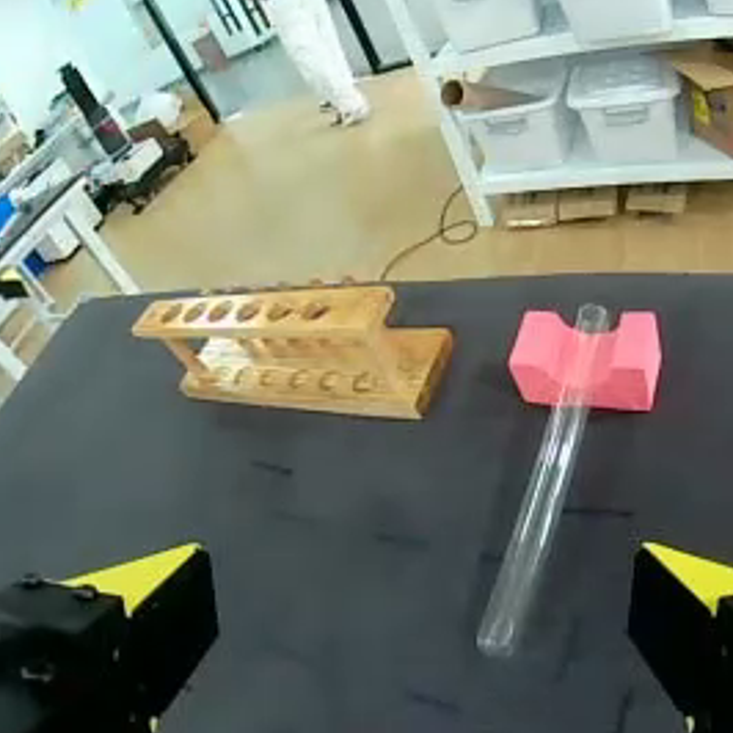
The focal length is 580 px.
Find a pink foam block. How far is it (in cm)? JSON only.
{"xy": [624, 370], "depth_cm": 29.7}
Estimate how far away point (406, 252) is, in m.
1.946
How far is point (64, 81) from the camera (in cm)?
334.1
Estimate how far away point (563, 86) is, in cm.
151.6
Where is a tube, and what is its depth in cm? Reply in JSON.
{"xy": [524, 555], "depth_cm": 27.0}
